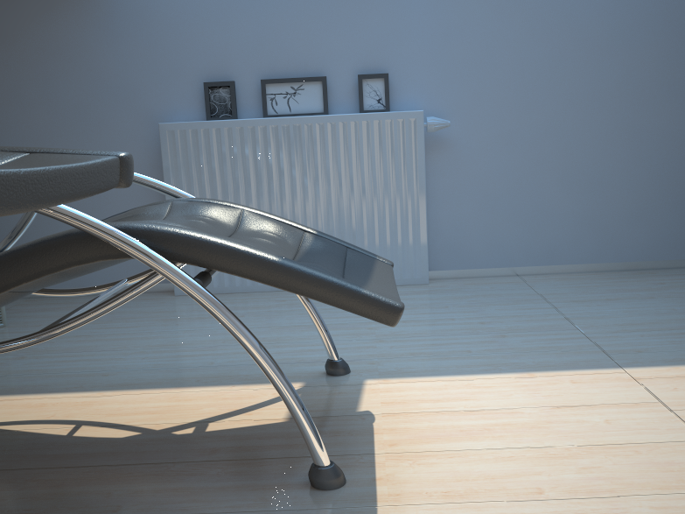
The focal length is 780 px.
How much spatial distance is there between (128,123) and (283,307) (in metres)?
1.19

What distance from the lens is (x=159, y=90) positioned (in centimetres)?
365

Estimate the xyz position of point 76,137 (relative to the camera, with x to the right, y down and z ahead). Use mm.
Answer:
(-1248, -557, 3689)

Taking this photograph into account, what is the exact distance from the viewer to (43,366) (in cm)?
258

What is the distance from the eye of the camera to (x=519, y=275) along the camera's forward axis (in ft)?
12.3

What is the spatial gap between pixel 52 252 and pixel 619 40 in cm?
290

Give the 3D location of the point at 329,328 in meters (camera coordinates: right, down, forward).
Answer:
(-0.05, 0.27, 2.88)

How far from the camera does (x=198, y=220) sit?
193 cm

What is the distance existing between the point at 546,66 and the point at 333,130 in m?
1.03

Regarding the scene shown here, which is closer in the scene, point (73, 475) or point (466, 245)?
point (73, 475)

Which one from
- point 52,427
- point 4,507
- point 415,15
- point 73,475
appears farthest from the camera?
point 415,15

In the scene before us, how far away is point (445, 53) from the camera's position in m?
3.59

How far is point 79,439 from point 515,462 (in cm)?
105

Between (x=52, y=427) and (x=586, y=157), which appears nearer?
(x=52, y=427)

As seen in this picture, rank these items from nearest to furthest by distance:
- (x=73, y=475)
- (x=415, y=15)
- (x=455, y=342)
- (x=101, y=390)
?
(x=73, y=475), (x=101, y=390), (x=455, y=342), (x=415, y=15)

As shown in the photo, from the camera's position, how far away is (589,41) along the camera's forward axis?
11.7 feet

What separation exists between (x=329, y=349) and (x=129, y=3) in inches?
83.8

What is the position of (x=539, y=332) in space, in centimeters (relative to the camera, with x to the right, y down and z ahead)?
(68, 26, 267)

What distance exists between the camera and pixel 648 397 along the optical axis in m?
1.98

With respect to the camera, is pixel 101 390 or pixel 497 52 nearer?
pixel 101 390

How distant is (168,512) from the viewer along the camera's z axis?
1493 mm

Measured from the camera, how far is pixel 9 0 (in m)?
3.60

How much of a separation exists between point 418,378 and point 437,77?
1.83m
